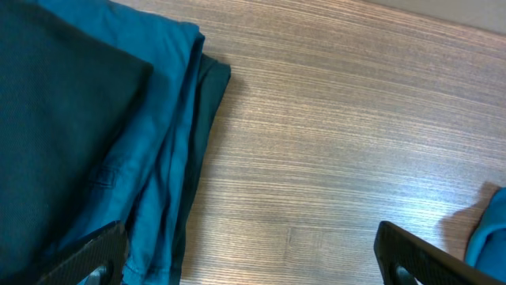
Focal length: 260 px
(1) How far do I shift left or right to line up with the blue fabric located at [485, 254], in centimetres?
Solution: right 27.2 centimetres
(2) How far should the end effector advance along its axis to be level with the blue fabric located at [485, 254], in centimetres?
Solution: around 14.0 centimetres
